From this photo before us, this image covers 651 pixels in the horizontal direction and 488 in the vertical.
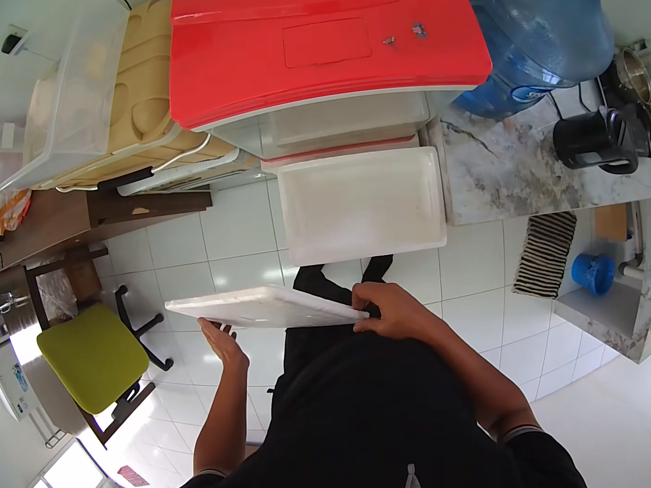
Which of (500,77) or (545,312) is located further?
(545,312)

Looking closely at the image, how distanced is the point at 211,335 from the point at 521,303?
5.129 feet

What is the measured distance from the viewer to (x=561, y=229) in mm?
1230

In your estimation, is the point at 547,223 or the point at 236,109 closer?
the point at 236,109

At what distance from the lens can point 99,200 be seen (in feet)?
1.912

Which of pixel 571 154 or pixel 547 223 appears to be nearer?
pixel 571 154

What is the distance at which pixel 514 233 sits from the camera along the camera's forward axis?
127.2cm

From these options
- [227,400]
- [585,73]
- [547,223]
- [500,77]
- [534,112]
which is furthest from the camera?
[547,223]

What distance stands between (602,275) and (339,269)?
1.553 m

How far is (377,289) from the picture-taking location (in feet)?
1.452

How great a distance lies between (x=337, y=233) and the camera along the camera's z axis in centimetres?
78.9

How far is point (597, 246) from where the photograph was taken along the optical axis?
3.736ft

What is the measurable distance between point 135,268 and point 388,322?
1.635 meters

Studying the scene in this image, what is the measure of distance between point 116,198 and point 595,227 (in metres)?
2.317

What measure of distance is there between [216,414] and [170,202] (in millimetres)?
819

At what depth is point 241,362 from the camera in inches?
21.35

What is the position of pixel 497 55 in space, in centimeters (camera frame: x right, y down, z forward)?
(28.3, -32.0, 33.9)

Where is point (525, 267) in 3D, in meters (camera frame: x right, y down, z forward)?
(1.096, 0.136, 1.295)

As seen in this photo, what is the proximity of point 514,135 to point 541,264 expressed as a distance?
1.137 meters

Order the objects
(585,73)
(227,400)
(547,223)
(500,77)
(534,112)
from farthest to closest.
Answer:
(547,223), (534,112), (227,400), (500,77), (585,73)

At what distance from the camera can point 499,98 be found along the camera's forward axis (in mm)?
426

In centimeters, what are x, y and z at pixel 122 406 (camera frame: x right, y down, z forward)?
(-117.1, 91.2, 111.8)

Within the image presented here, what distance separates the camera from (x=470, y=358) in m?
0.386
